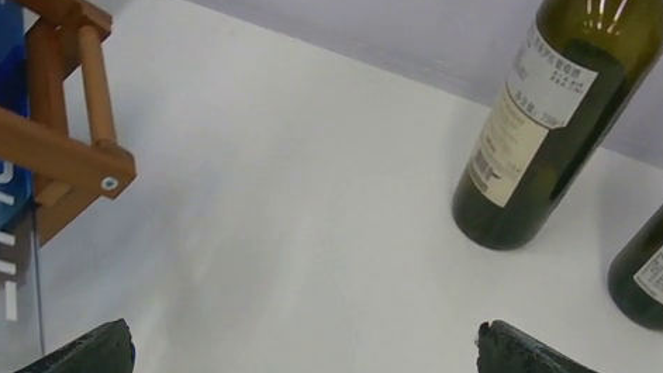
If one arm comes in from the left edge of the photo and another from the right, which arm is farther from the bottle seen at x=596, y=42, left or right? left
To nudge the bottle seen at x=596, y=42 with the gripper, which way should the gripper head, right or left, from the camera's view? right
